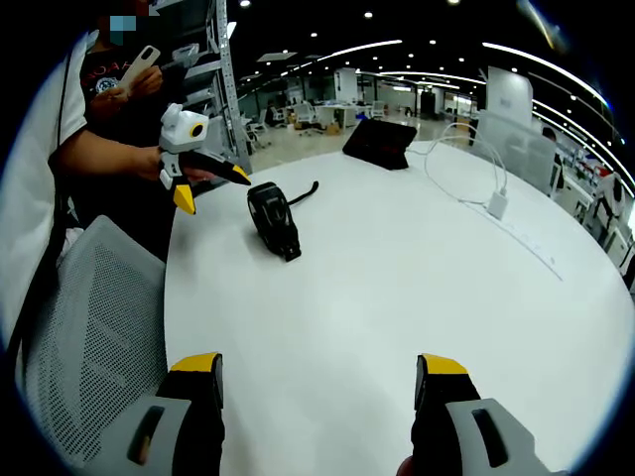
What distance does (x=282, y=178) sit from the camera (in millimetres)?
499

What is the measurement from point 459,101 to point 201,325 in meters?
6.395

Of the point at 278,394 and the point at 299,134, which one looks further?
the point at 299,134

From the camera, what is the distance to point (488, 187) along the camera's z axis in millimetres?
430

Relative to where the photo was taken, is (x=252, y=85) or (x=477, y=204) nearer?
(x=477, y=204)

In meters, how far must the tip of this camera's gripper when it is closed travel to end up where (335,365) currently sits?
0.066

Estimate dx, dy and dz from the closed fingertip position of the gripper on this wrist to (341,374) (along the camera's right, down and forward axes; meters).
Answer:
(0.015, 0.049, 0.042)

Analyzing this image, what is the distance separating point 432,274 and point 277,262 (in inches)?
8.13

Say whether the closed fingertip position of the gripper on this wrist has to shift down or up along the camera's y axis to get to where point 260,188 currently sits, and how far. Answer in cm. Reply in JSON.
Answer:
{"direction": "up", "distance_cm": 14.8}

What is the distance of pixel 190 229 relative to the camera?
1.238 feet

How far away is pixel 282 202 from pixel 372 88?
5940mm

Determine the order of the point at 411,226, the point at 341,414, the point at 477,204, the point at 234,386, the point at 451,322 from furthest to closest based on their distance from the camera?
the point at 477,204 > the point at 411,226 > the point at 451,322 > the point at 234,386 > the point at 341,414

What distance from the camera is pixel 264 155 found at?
3113 millimetres

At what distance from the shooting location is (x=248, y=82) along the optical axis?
3763mm

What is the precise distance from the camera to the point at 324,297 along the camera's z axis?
234 mm

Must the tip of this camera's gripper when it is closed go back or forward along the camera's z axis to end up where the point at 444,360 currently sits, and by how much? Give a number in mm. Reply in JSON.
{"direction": "back", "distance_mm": 37}

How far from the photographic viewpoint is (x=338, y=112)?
382.5cm

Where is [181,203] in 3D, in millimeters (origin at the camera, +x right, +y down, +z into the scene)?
(-197, -68, 243)

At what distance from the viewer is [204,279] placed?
26.9 cm

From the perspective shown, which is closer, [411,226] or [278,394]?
[278,394]

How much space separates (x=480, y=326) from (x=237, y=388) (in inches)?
10.48

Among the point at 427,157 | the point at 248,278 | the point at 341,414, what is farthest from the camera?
the point at 427,157

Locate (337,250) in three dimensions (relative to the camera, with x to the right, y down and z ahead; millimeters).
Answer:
(23, -3, 290)

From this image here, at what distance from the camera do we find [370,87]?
415.9 cm

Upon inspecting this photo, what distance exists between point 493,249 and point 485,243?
18mm

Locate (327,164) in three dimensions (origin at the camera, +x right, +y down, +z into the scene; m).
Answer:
(0.019, -0.248, 0.554)

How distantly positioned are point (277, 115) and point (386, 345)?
554.3 centimetres
